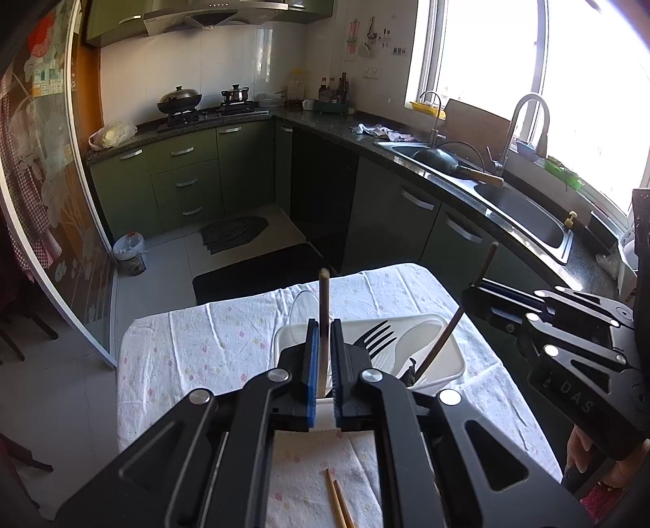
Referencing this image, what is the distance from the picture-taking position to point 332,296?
1.359 ft

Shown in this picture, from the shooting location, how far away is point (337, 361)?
8.9 centimetres

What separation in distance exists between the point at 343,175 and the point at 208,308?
85.6 cm

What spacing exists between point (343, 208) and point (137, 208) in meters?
1.320

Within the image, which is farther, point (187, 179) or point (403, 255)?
point (187, 179)

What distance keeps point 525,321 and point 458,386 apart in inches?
10.63

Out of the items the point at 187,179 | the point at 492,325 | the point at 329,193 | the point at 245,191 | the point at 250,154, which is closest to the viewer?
the point at 492,325

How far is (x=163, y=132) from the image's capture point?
1.110 meters

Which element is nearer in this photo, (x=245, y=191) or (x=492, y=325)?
(x=492, y=325)

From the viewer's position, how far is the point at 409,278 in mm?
463

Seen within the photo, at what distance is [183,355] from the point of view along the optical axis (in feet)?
0.999

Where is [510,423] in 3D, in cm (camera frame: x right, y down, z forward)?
(28.3, 23.8, 23.8)

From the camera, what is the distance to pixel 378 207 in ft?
2.998

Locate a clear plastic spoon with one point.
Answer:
(303, 305)

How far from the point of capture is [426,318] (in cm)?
19.7

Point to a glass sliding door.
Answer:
(49, 203)

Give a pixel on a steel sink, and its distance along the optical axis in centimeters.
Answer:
(524,219), 72.8 centimeters

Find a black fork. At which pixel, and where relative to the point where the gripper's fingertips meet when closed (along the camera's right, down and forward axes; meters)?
(378,334), offset (0.045, 0.020, 0.063)

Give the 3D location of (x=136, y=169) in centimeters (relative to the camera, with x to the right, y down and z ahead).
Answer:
(-113.1, -58.5, 112.4)

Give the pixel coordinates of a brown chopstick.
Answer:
[324,293]

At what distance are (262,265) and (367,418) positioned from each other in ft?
4.798

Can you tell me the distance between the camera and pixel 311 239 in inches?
60.67

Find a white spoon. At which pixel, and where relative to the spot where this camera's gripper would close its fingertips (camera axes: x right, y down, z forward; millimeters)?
[419,335], offset (81, 24, 64)
